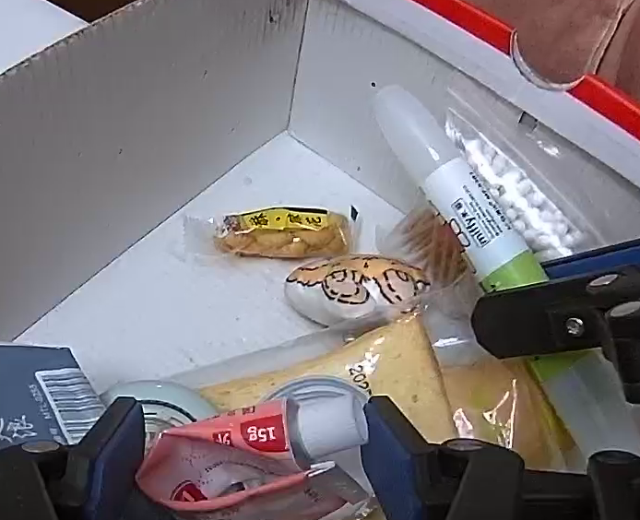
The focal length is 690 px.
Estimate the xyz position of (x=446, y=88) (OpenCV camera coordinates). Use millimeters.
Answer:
(48, -63, 249)

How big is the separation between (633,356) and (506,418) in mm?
88

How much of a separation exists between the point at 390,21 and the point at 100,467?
0.196 m

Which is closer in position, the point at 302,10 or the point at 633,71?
the point at 302,10

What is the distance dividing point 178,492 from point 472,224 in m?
0.112

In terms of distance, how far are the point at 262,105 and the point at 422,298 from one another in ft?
0.387

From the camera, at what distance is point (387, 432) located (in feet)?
0.400

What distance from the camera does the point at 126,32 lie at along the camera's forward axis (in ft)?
0.649

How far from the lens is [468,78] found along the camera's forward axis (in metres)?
0.240

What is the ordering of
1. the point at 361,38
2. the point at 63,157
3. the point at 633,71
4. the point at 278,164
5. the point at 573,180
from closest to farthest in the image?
the point at 63,157 < the point at 573,180 < the point at 361,38 < the point at 278,164 < the point at 633,71

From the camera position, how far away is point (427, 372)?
0.632ft

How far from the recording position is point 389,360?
0.636 ft

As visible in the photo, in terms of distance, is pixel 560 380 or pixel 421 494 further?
pixel 560 380

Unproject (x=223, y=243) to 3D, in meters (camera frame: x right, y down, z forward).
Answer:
(-0.038, -0.006, 0.271)

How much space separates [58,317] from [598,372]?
187 mm

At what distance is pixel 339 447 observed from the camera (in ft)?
0.459

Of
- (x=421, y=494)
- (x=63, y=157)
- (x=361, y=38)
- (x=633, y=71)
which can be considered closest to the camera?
(x=421, y=494)

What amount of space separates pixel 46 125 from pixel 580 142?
0.173 metres

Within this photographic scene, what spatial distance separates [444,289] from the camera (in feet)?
0.750

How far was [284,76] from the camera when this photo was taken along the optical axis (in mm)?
292

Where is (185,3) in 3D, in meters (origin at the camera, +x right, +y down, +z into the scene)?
(-0.043, -0.084, 0.212)

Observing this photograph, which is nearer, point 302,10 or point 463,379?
point 463,379

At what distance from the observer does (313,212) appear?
275 millimetres
